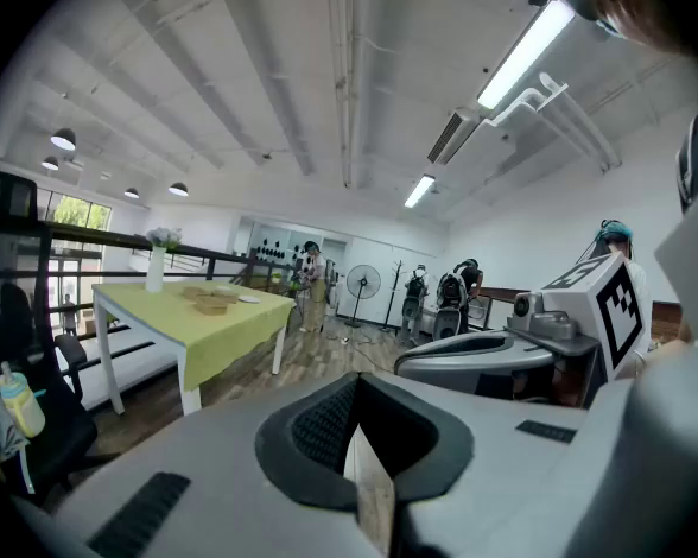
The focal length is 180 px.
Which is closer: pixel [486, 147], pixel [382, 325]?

pixel [486, 147]

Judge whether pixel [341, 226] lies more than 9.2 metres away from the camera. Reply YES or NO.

NO

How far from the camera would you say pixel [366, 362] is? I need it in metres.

2.29

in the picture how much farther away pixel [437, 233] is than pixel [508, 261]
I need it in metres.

2.17

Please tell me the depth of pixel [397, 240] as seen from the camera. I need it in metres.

4.43

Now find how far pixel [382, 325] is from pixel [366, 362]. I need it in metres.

2.13

